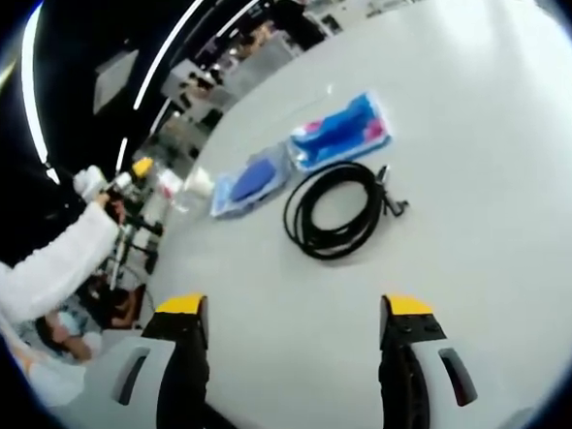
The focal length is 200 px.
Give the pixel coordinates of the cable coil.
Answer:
(336, 211)

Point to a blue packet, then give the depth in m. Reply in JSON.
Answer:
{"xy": [251, 182], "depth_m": 0.353}

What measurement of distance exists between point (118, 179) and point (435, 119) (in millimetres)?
541

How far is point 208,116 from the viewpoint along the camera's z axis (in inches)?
114.93

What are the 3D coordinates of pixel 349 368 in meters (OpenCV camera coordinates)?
(0.049, 0.123, 0.123)

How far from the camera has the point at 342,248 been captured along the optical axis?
0.186 meters

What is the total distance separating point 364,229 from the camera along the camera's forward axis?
0.168 m

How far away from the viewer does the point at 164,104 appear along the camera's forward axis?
325.5 centimetres

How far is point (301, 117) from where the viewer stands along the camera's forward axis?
0.380 m

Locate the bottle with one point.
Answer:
[177, 189]

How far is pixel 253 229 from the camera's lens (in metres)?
0.299

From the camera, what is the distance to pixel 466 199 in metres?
0.120

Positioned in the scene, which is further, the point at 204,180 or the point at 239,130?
the point at 239,130

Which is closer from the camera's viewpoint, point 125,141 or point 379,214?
point 379,214

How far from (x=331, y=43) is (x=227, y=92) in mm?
2503

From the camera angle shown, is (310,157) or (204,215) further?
(204,215)

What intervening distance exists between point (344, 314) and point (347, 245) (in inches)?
2.48

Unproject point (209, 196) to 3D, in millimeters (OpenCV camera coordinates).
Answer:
(-162, -38, 415)

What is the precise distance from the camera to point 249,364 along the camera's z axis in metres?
0.184

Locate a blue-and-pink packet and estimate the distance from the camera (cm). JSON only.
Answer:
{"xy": [341, 132], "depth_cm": 24.5}

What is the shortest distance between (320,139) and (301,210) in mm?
101
